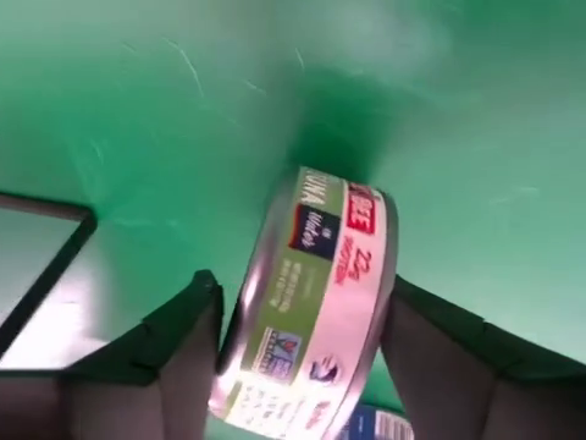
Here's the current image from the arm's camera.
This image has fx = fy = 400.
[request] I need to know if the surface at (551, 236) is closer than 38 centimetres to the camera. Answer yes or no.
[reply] Yes
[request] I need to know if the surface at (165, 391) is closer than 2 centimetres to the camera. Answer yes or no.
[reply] No
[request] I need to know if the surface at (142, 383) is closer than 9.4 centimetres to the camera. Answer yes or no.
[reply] Yes
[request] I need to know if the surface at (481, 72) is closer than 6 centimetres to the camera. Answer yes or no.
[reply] No
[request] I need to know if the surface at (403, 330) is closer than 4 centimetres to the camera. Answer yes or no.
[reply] No
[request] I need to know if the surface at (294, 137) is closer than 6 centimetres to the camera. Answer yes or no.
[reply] No
